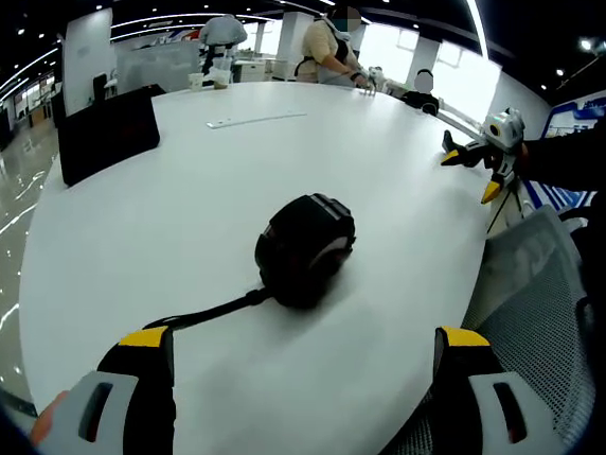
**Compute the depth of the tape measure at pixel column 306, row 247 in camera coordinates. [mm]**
Looks like 153 millimeters.

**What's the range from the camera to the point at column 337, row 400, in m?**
Around 0.145 meters.

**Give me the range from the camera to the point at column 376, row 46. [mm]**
Close to 3941 millimeters.

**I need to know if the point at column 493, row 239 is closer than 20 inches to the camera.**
yes

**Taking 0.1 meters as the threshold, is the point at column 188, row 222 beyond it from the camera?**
yes

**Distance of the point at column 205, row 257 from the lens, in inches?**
8.8 inches, roughly.

